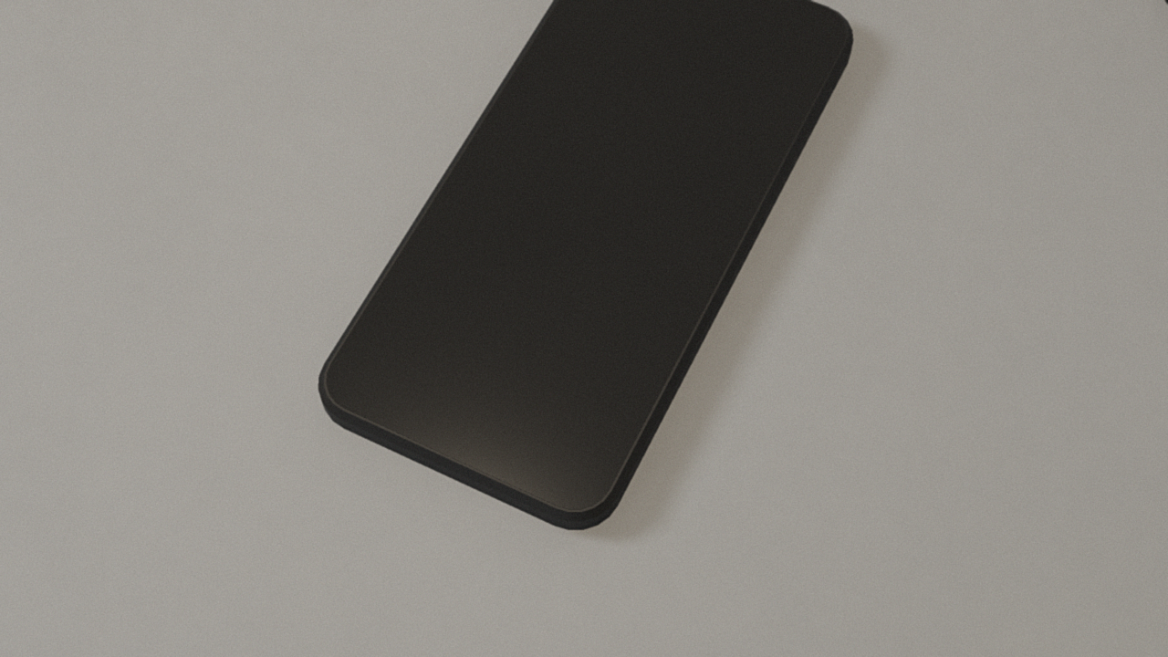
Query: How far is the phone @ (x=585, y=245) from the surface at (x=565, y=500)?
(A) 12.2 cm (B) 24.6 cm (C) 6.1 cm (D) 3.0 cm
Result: C
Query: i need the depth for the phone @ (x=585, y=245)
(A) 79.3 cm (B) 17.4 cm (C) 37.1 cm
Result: C
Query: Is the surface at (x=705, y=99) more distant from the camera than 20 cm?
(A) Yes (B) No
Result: A
